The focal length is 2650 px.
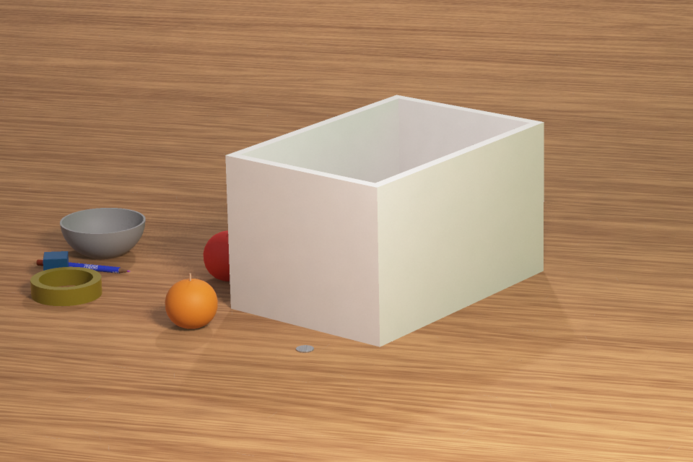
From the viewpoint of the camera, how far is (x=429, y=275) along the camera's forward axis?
355.5 cm

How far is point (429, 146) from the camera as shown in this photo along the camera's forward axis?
150.80 inches

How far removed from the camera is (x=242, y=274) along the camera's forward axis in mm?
3619

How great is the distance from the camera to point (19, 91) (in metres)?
4.79

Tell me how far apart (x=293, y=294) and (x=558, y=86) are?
4.288ft

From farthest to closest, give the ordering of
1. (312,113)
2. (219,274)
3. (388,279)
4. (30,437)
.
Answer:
(312,113) → (219,274) → (388,279) → (30,437)

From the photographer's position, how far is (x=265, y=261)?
358.6 cm

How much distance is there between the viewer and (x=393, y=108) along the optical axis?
383.8cm

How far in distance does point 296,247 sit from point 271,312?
0.368ft

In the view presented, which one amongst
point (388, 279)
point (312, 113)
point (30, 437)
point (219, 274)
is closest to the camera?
point (30, 437)

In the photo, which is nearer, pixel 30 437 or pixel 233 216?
pixel 30 437

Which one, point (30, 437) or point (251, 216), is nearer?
point (30, 437)

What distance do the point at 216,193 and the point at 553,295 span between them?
71.2 cm

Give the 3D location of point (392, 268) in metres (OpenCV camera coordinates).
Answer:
(0.060, 0.050, 3.485)

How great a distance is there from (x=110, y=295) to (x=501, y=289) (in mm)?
548

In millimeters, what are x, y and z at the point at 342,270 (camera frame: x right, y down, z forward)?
(-5, 52, 3501)

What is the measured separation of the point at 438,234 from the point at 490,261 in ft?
0.46

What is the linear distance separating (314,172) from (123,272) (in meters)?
0.43

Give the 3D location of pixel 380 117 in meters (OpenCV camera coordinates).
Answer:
(0.048, -0.164, 3.817)

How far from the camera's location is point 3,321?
361.8cm

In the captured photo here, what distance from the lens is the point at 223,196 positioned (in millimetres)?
4148

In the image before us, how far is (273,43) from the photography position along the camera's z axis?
5091 mm

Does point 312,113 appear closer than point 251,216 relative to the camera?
No
